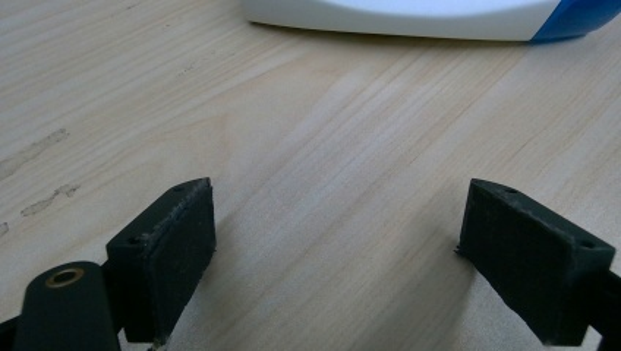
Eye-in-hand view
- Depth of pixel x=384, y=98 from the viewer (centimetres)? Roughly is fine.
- 13 centimetres.
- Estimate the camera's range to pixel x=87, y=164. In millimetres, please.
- 117 millimetres.
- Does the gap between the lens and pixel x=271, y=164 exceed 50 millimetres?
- Yes.
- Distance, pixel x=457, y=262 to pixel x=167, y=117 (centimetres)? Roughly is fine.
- 12 centimetres.
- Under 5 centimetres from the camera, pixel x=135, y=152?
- No.
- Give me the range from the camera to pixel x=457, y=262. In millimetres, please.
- 100 millimetres.
